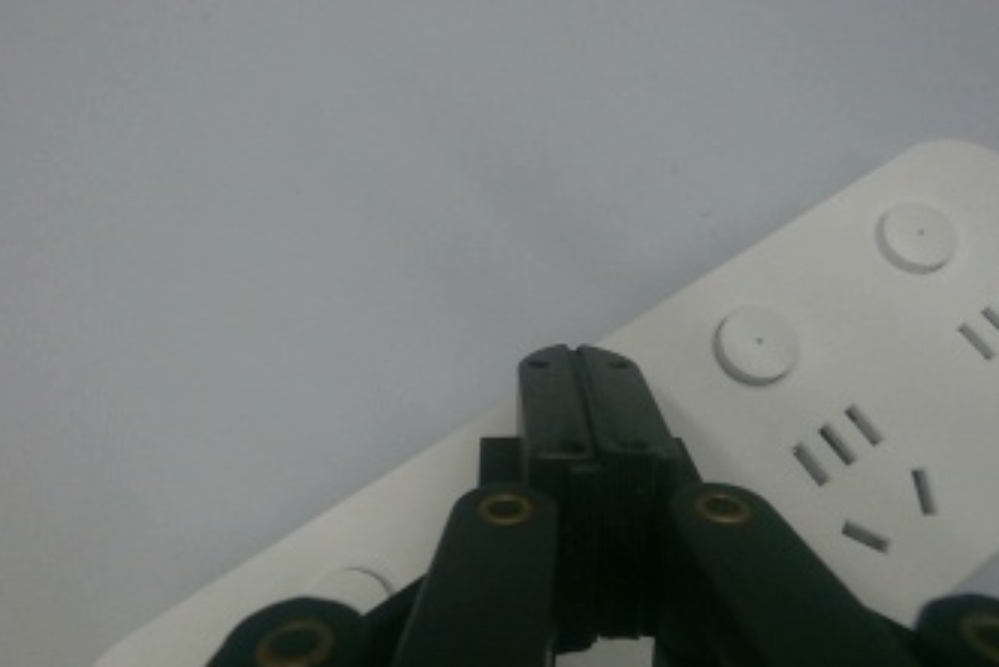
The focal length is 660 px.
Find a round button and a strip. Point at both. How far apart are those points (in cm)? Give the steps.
Round button: at (759, 345), depth ≈ 11.8 cm
Strip: at (952, 439), depth ≈ 11.3 cm
Offset in the image plane ≈ 3.6 cm
Depth offset = 11.8 − 11.3 = 0.5 cm
Distance = √(offset in the image plane² + depth offset²) = √(3.6² + 0.5²) = 3.6 cm
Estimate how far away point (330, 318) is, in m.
0.153
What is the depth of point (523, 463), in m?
0.078
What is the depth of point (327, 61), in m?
0.181
